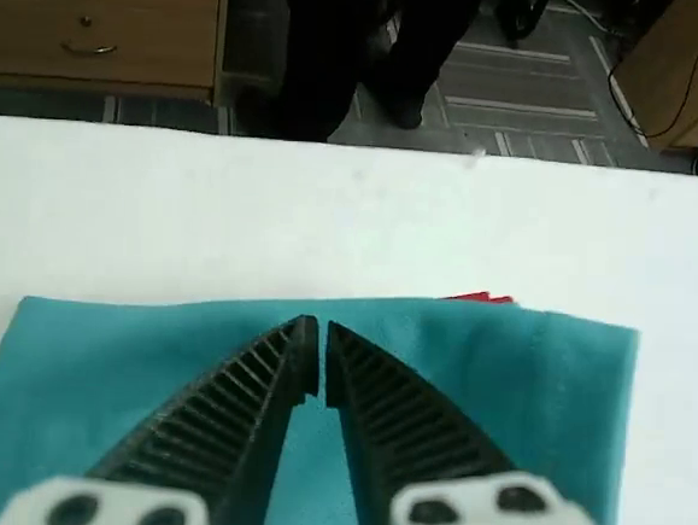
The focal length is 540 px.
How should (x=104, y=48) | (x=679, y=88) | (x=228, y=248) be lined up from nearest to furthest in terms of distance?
(x=228, y=248) < (x=104, y=48) < (x=679, y=88)

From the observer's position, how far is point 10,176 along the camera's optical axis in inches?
9.97

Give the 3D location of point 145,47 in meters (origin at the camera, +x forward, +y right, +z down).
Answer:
(1.148, -0.431, -0.454)

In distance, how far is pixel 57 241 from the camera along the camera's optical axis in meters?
0.24

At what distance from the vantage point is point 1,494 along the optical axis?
18.9 centimetres

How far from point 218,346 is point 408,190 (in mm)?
142

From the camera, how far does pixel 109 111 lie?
122.8 centimetres

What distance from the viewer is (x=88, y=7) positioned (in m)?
1.05

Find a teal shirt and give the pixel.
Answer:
(529, 389)

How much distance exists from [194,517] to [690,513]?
26.2 cm

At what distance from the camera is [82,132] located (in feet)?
0.90

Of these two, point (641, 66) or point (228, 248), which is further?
point (641, 66)

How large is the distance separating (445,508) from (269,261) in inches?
7.75

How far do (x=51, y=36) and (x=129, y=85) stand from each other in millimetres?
178

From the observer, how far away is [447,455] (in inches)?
3.47

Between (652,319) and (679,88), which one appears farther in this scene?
(679,88)

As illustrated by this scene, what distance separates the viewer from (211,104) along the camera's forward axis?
131.3 cm

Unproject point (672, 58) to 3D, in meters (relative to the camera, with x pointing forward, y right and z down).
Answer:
(1.504, 0.895, -0.565)
